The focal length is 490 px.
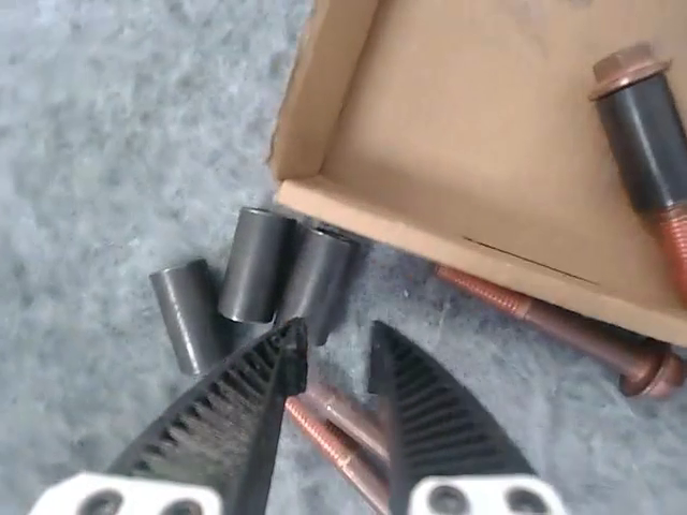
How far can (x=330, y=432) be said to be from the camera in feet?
0.537

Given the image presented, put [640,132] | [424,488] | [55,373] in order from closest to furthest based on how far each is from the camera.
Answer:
[424,488] → [640,132] → [55,373]

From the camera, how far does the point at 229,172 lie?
16.7cm

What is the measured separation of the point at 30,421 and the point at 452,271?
16.7 cm

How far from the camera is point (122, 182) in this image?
0.576 feet

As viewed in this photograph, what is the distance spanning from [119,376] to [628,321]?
0.540 feet

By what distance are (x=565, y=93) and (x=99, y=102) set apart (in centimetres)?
15.8

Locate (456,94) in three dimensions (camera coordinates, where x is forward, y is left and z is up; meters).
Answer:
(0.155, -0.038, 0.050)

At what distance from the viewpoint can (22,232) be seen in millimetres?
184

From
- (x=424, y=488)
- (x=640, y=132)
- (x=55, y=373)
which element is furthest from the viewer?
(x=55, y=373)

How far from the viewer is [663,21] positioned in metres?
0.145

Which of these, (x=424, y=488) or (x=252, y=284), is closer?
(x=424, y=488)

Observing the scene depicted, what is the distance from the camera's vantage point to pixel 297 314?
0.156 metres

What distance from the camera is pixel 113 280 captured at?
0.178 m

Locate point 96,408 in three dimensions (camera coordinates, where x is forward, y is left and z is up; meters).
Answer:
(0.182, 0.090, -0.058)

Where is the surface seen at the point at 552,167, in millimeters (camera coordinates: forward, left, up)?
(153, -67, 27)

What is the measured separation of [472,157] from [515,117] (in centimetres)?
1.8

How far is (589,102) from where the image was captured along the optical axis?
5.89 inches

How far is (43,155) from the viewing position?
18.1 centimetres

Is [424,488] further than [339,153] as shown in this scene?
No

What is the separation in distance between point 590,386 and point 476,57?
0.111 meters

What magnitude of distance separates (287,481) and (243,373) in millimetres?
87

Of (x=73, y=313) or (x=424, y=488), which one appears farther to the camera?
(x=73, y=313)
